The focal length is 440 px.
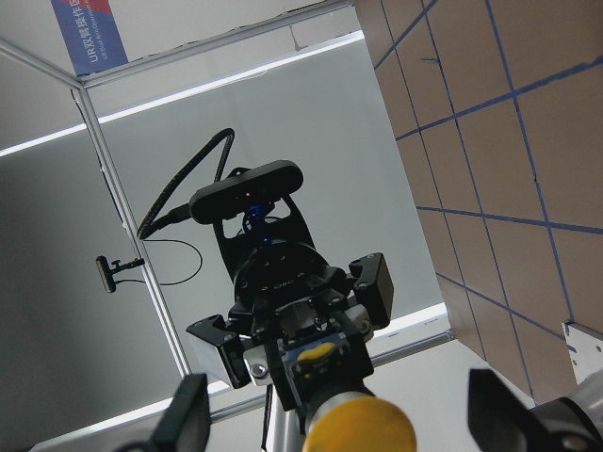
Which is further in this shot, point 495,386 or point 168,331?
point 168,331

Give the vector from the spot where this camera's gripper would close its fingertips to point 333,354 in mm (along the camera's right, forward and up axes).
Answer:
(1, 23, 4)

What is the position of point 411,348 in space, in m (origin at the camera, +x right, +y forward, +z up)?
(0.397, 1.617, -0.453)

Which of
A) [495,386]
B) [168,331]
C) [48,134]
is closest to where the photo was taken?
[495,386]

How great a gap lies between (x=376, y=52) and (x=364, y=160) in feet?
3.705

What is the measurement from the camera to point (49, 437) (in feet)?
8.196

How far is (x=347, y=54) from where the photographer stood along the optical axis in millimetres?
2400

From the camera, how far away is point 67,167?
2.355 meters

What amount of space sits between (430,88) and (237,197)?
883 millimetres

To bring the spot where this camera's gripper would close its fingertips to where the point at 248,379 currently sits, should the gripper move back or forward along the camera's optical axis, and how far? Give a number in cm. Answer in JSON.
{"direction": "forward", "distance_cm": 7.6}

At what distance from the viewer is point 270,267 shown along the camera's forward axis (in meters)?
0.311

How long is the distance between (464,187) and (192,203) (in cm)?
89.3

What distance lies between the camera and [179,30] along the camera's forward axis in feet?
7.962

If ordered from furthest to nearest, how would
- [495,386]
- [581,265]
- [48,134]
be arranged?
[48,134], [581,265], [495,386]

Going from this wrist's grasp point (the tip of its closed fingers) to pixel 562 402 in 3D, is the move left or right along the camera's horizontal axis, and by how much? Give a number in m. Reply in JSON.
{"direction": "right", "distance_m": 0.402}

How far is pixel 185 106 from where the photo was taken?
7.883 feet

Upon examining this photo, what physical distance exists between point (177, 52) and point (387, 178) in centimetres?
141.7

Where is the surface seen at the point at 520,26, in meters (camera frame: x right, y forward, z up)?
(0.336, 0.676, 0.309)

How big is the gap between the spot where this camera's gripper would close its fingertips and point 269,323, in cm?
8.7

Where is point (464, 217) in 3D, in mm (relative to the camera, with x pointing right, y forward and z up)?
(412, 1126, 23)

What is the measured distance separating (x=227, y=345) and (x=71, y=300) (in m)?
2.546

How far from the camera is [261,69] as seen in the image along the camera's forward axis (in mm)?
2393

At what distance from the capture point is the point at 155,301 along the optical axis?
4.803 ft

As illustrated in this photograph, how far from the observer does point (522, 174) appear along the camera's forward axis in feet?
2.648

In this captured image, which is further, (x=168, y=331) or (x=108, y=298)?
(x=108, y=298)

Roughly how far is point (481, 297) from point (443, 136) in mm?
448

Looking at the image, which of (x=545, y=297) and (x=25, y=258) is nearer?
(x=545, y=297)
